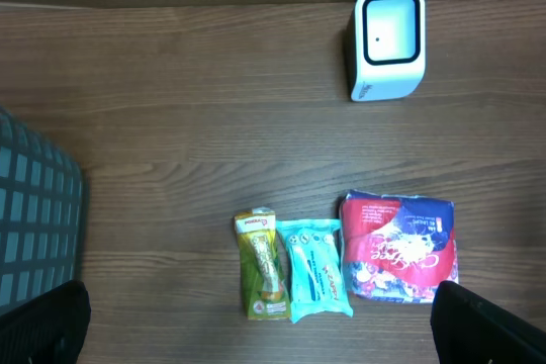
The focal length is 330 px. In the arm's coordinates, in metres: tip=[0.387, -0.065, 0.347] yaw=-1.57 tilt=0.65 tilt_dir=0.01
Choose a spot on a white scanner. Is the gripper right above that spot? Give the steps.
White scanner: at (385, 30)
Spot straight below the gripper: (253, 259)
Error right in the picture: about 0.164 m
Error up in the picture: about 0.286 m
Picture right, in the arm's axes = (cos(yaw), sin(yaw)) = (cos(-1.57), sin(-1.57)) = (0.001, -1.000)
Picture up, in the arm's axes = (-sin(yaw), cos(yaw)) = (1.000, 0.001)
Move = error right * picture right + error up * picture up = 0.164 * (0.001, -1.000) + 0.286 * (1.000, 0.001) = (0.286, -0.164) m
Goal = tip + move = (0.387, -0.065) + (0.286, -0.164) = (0.673, -0.229) m
Length of the move = sqrt(0.286^2 + (-0.164)^2) = 0.330 m
Lined up (within 0.02 m)? 0.330 >= 0.02, so no
